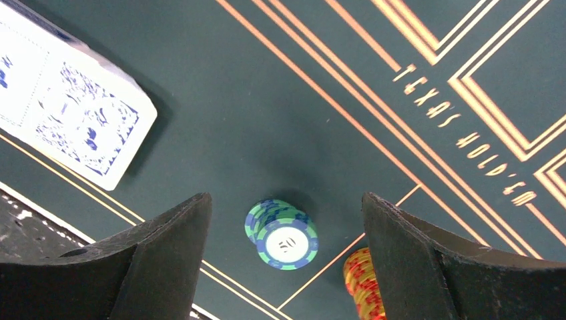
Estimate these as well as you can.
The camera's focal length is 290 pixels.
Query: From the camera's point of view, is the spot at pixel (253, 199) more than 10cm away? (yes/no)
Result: yes
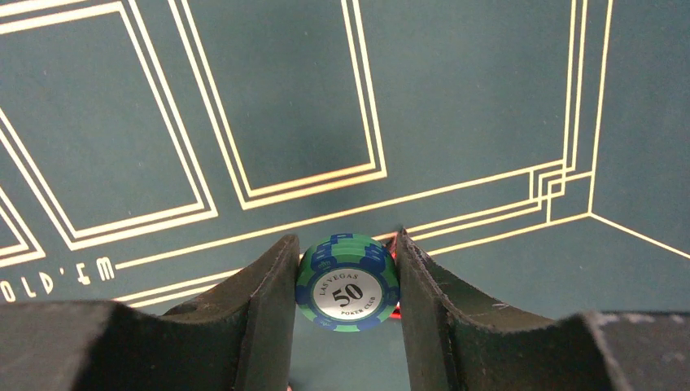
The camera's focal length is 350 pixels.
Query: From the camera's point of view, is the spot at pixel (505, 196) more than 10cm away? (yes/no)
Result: yes
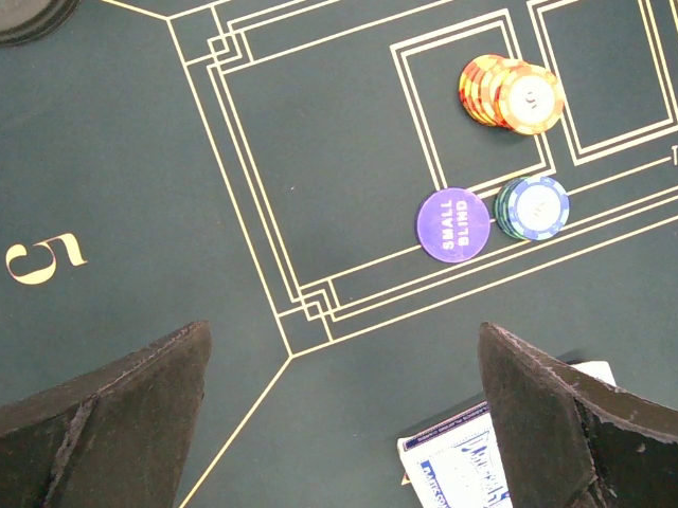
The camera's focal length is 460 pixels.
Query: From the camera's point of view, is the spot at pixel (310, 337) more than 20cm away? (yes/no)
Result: yes
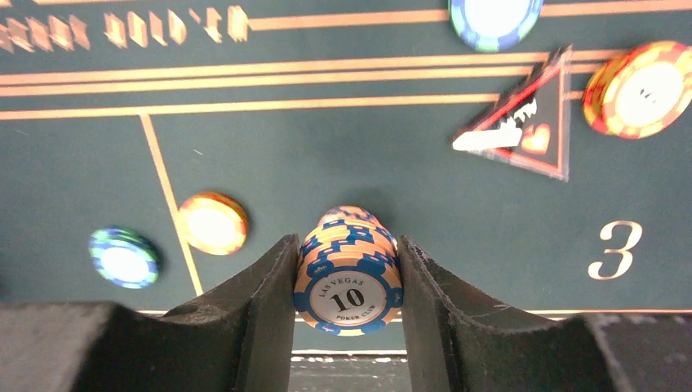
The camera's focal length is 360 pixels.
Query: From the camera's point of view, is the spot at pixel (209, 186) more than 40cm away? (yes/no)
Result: no
